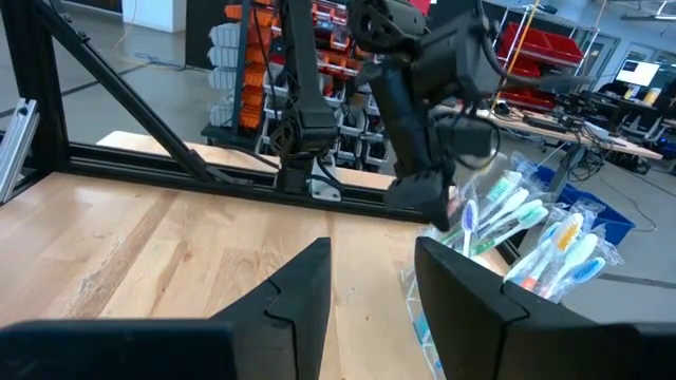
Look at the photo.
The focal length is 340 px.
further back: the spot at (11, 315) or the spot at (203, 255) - The spot at (203, 255)
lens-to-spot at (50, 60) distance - 17 in
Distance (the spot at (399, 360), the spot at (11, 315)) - 14 in
